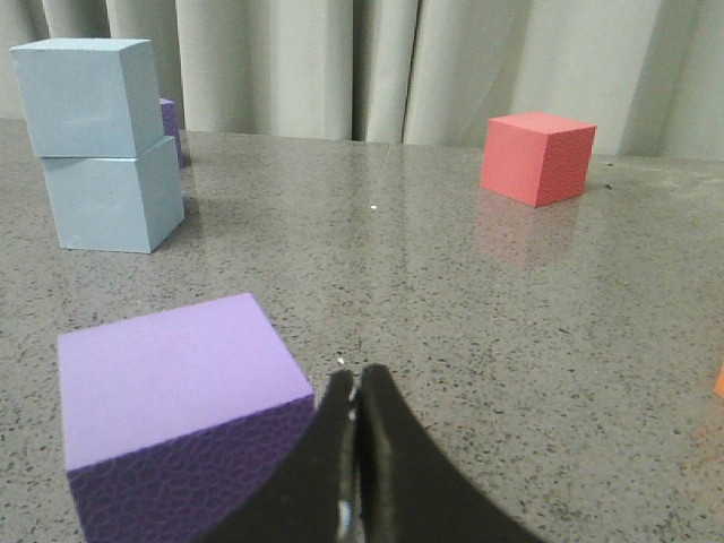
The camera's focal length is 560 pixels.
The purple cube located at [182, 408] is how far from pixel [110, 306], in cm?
18.1

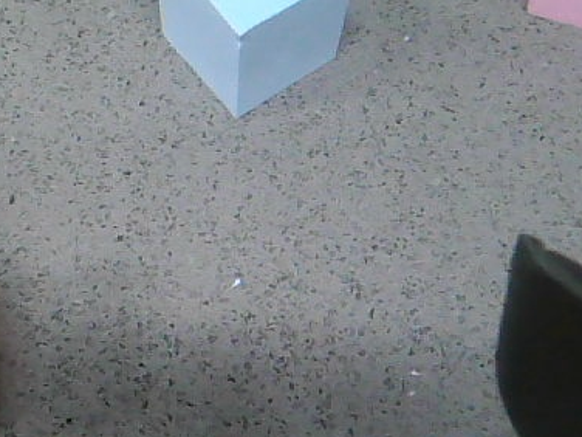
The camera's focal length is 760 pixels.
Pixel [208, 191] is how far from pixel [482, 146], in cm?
12.3

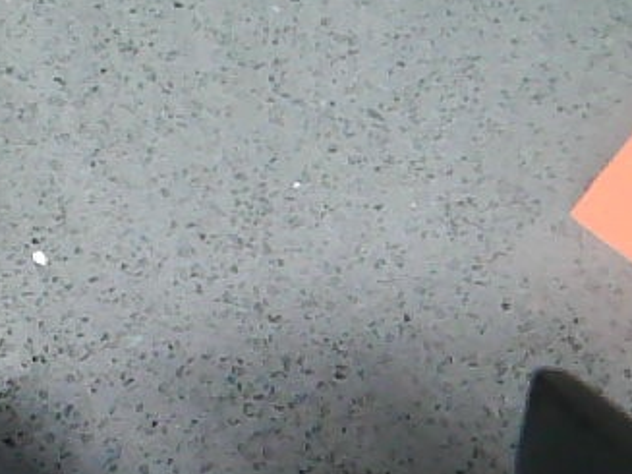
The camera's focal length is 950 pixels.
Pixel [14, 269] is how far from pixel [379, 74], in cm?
13.6

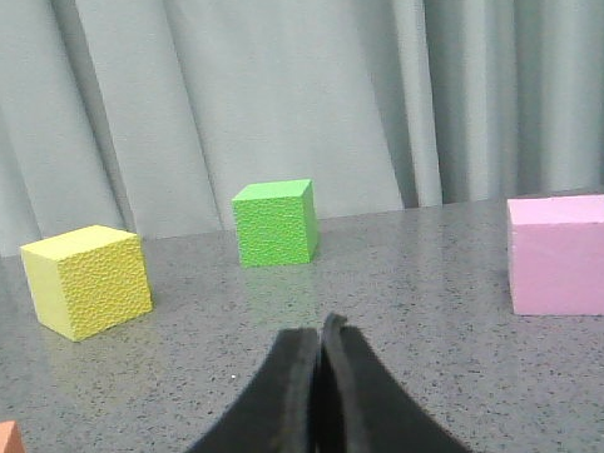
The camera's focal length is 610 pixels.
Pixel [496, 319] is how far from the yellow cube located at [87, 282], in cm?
27.0

